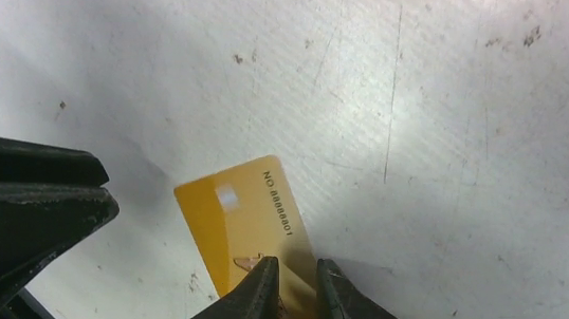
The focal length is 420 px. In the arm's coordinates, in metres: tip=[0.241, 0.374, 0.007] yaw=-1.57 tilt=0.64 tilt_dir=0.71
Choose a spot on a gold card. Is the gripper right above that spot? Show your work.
Gold card: pixel (234, 217)
Going straight down, the gripper lands at: (304, 260)
Error right in the picture: about -0.030 m
Error up in the picture: about 0.012 m
Picture right, in the arm's axes = (cos(yaw), sin(yaw)) = (cos(-1.57), sin(-1.57)) = (0.001, -1.000)
Picture up, in the arm's axes = (-sin(yaw), cos(yaw)) = (1.000, 0.001)
Move = error right * picture right + error up * picture up = -0.030 * (0.001, -1.000) + 0.012 * (1.000, 0.001) = (0.012, 0.030) m
Goal = tip + move = (0.241, 0.374) + (0.012, 0.030) = (0.253, 0.404) m
Length of the move = sqrt(0.012^2 + 0.030^2) = 0.032 m
Lined up (within 0.02 m)? 0.032 >= 0.02, so no
